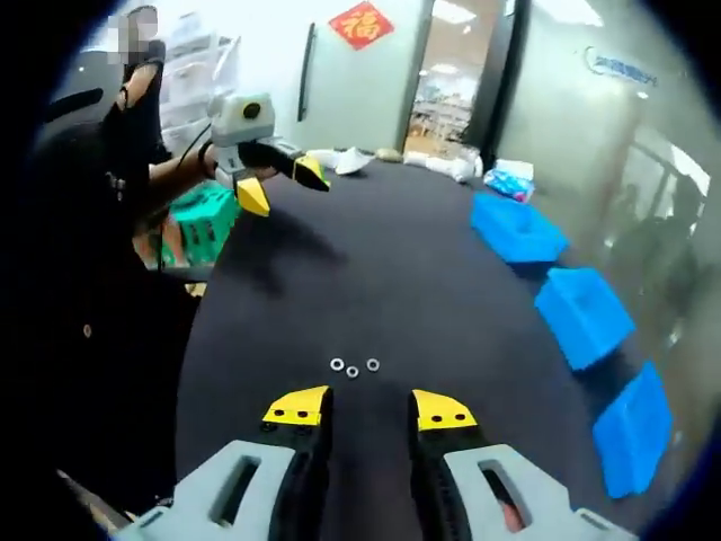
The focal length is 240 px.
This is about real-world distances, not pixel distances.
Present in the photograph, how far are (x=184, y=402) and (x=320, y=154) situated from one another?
0.480 metres

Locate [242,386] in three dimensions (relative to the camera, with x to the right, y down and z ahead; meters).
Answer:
(-0.093, 0.078, 0.140)

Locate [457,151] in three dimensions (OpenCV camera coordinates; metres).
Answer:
(0.244, -0.358, 0.577)

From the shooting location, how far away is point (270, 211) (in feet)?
1.017

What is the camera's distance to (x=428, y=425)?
7.4 cm

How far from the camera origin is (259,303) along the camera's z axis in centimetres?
19.6

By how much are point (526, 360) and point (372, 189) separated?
35.7 centimetres

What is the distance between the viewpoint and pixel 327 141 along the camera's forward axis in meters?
1.495

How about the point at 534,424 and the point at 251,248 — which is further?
the point at 251,248

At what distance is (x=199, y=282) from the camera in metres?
0.377

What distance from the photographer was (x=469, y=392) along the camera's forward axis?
0.164 meters

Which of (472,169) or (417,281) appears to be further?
(472,169)

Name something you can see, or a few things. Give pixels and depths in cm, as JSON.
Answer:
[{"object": "washers", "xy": [354, 367], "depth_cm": 16.7}, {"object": "dark table", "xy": [383, 282], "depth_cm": 24.1}]

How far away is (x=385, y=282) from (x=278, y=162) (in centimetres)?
19.0

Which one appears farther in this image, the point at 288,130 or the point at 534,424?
the point at 288,130

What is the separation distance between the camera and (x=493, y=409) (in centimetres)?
15.3

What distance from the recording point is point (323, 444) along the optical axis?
0.065m

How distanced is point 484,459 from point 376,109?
69.95 inches
